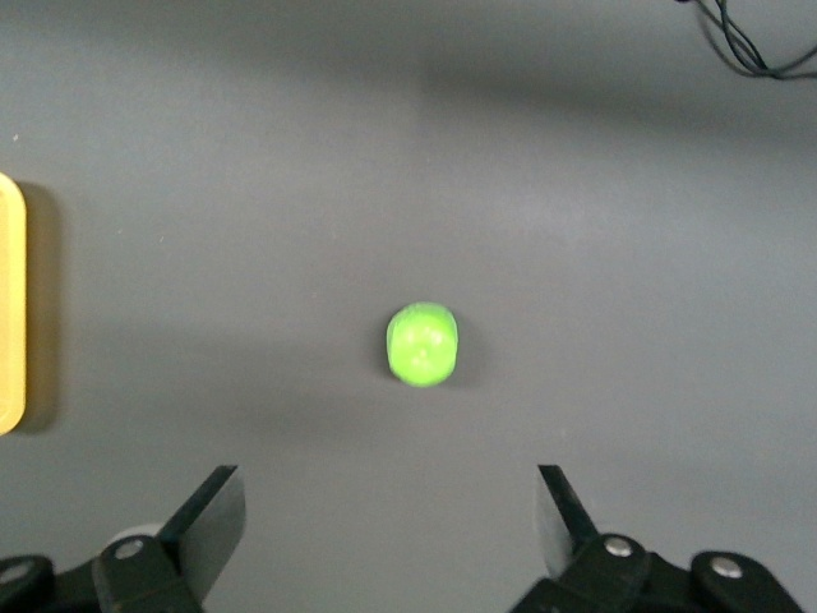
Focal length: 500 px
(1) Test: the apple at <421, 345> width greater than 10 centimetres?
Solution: no
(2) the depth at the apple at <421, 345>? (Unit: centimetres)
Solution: about 43 centimetres
